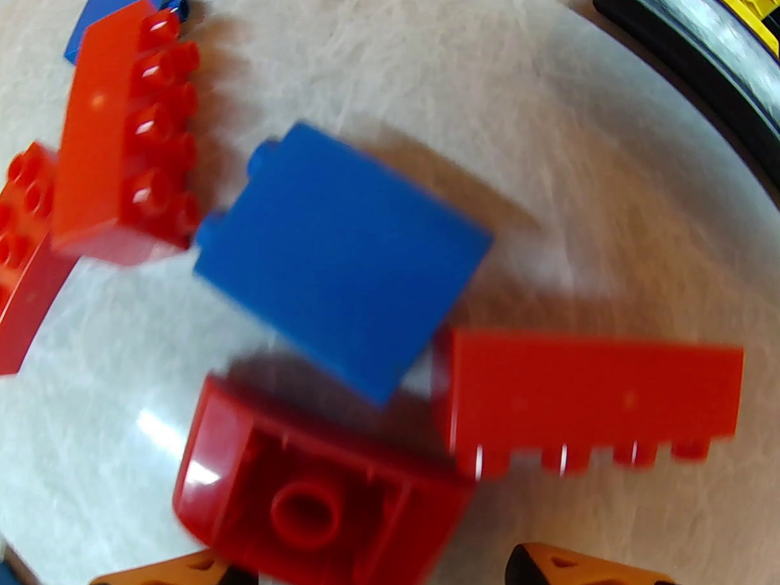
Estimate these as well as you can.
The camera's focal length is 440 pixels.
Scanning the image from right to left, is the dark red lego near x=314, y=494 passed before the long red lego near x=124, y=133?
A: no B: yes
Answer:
B
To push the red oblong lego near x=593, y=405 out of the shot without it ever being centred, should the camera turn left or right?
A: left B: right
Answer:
A
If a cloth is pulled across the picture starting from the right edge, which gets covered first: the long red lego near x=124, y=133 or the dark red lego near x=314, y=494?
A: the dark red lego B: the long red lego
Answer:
A
